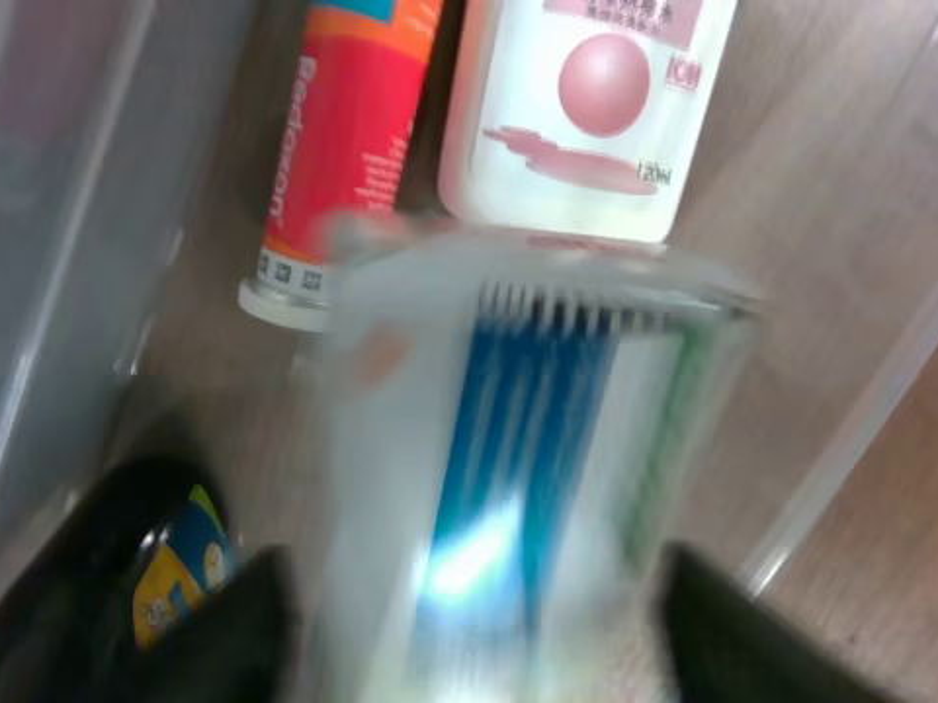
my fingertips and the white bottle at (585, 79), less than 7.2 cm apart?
nope

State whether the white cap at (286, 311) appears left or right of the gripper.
Left, no doubt.

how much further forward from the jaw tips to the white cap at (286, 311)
Estimated 6.4 cm.

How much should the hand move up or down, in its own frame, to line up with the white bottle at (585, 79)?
The gripper should go 6.5 cm up.

